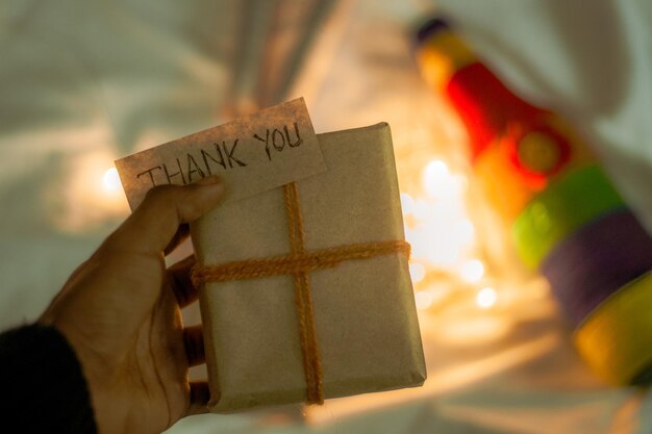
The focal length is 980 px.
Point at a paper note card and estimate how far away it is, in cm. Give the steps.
Position in the image: (232, 154)
Endpoints: (120, 177), (316, 139)
Apparent size = sqrt((316 - 120)^2 + (177 - 139)^2) = 200 px
Physical size: about 9.5 cm
Depth = focal length * physical size / apparent size = 980 * 9.5 / 200 = 46.5 cm
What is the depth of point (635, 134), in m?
0.535
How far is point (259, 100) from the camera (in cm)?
58.6
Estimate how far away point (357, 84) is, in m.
0.602
